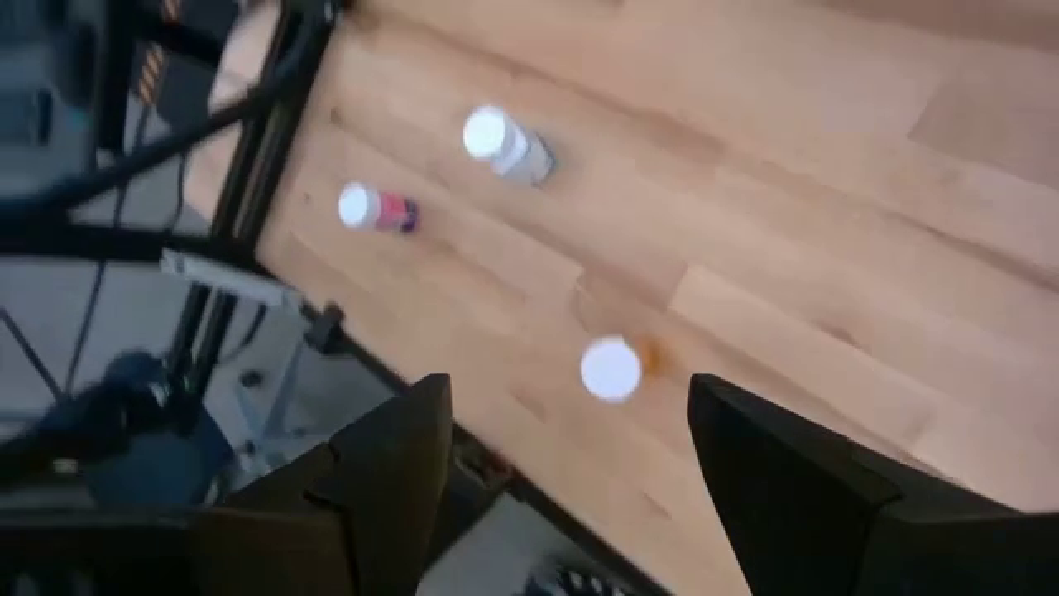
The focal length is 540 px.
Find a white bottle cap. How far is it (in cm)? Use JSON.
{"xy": [487, 129], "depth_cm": 42.1}
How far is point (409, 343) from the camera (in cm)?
56.3
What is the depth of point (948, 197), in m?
0.351
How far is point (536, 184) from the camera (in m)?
0.494
